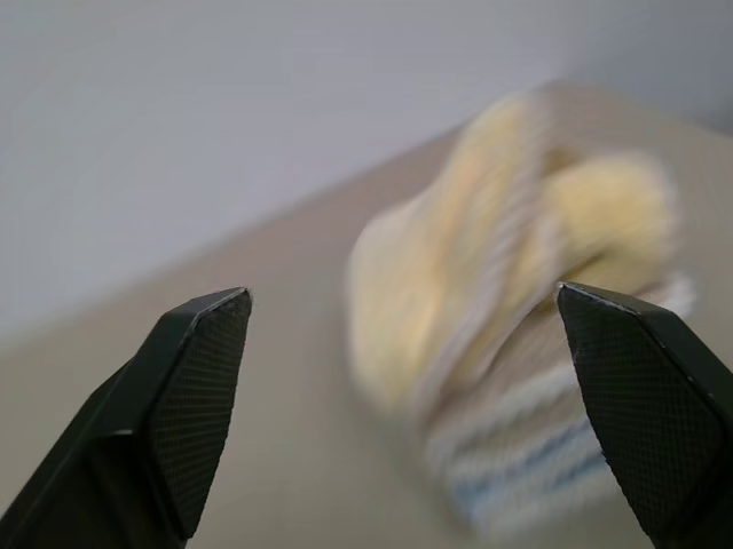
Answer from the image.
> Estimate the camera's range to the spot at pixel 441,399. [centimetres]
18.1 centimetres
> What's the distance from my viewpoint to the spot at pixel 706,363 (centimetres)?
6.6 centimetres
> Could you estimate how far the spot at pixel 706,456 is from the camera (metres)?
0.061 metres
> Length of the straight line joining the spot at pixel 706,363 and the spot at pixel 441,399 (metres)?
0.122 metres
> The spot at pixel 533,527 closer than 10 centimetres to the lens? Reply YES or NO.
NO
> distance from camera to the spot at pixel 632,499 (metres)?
0.076 metres
